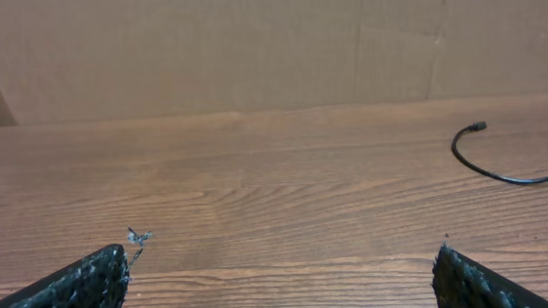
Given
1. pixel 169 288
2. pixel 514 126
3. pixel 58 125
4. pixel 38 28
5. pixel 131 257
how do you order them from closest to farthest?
1. pixel 169 288
2. pixel 131 257
3. pixel 514 126
4. pixel 38 28
5. pixel 58 125

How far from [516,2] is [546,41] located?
10.5cm

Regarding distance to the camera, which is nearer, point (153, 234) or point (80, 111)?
point (153, 234)

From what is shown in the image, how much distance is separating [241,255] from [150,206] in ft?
0.476

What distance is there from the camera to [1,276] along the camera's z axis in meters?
0.315

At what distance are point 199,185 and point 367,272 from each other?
236mm

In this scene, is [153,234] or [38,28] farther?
[38,28]

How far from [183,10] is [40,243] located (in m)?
0.401

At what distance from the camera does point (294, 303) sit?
265 millimetres

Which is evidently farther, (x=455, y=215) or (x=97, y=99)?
(x=97, y=99)

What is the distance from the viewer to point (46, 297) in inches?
2.59

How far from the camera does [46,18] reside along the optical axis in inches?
21.32

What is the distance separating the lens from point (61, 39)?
0.559 metres

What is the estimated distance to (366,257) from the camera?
0.978 ft

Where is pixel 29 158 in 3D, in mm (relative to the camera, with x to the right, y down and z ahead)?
(-393, 7, 519)

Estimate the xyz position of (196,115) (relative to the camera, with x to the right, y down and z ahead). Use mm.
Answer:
(-150, -75, 622)

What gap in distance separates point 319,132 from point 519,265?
0.318m

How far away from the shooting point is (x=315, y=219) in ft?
1.140

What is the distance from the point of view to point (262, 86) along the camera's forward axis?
603 millimetres

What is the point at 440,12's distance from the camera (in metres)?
0.538

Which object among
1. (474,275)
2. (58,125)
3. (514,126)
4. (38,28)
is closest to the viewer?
(474,275)

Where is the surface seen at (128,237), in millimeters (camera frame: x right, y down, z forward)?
(-157, 90, 347)

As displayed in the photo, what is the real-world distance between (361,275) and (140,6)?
0.530 m
